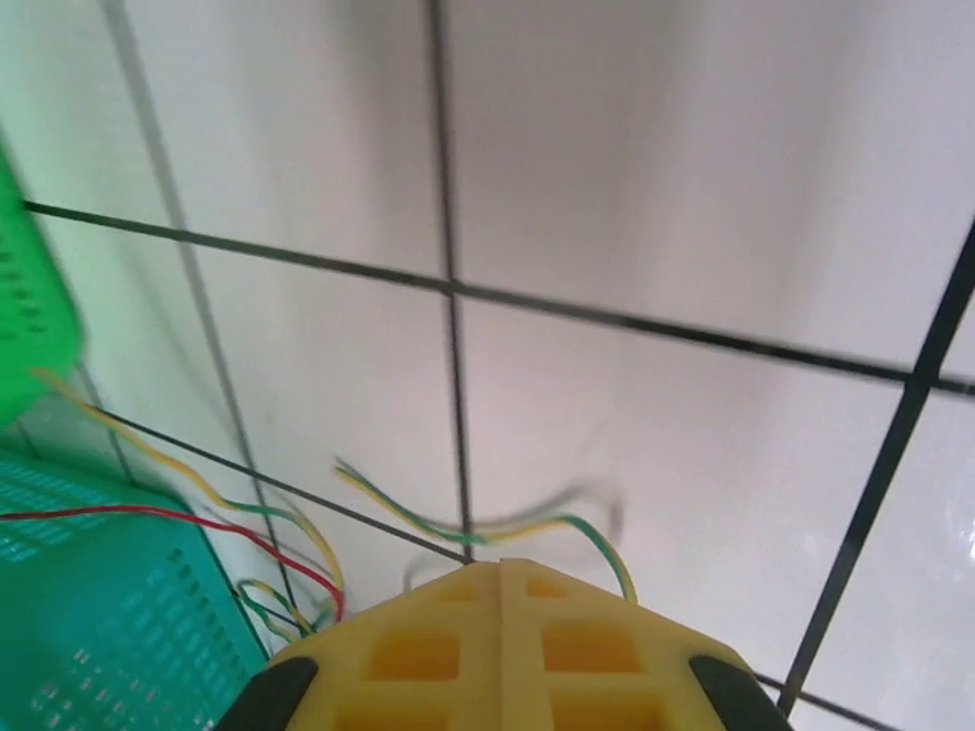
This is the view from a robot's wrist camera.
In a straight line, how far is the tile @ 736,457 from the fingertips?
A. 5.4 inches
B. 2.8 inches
B
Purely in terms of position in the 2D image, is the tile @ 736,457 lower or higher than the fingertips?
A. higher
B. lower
A
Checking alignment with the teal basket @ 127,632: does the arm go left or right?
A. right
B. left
B
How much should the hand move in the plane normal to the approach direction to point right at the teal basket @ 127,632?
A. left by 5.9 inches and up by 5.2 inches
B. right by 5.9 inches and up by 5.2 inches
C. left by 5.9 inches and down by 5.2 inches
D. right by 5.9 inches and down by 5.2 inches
C
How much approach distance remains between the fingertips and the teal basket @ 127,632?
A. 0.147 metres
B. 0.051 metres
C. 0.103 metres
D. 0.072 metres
C
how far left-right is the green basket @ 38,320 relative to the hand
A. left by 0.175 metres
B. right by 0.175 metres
A
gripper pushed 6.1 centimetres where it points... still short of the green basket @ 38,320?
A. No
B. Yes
B
